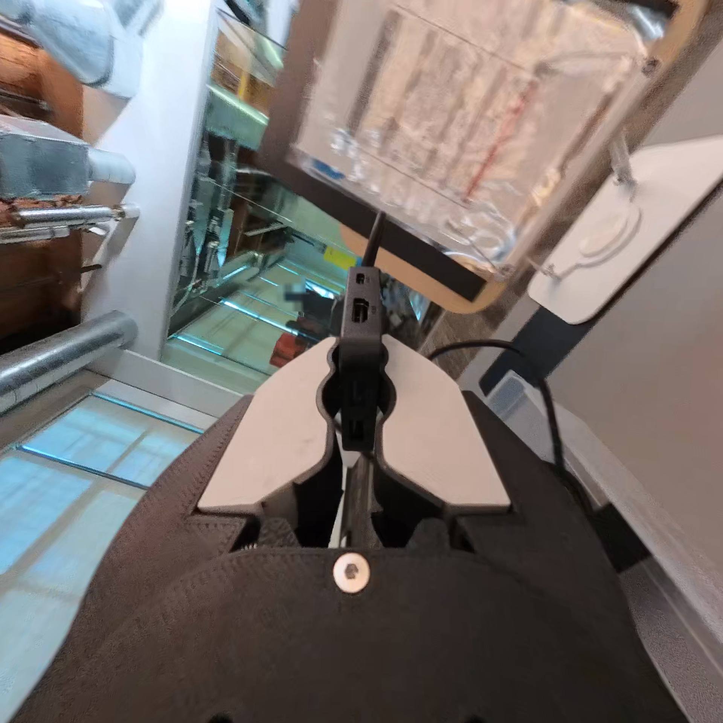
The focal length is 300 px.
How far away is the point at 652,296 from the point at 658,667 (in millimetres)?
321

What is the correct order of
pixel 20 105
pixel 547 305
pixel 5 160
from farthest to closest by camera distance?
pixel 20 105 → pixel 5 160 → pixel 547 305

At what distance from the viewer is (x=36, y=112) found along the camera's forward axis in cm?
217.3

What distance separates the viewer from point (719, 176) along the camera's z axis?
30.5 centimetres

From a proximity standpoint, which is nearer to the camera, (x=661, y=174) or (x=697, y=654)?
(x=697, y=654)

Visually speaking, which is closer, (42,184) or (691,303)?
(691,303)

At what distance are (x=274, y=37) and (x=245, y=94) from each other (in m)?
1.08

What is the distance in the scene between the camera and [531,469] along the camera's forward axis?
0.07m

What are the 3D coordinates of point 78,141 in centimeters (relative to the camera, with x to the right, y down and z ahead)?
(-171.0, -133.2, 183.3)

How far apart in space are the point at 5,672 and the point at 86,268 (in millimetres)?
2629

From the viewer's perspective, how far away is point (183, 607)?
4.5cm

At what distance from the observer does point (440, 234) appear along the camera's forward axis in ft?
1.23

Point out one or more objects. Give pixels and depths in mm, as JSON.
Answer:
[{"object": "thin black lead", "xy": [373, 238], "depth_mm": 150}, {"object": "black HDMI switch", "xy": [360, 332], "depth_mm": 100}]

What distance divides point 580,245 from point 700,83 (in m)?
0.21

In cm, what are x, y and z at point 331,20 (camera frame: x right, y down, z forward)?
(-3.3, -37.5, 33.4)

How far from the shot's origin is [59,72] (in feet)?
6.89

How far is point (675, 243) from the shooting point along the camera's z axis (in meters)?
0.32

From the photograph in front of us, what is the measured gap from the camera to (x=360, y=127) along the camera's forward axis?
0.36 m
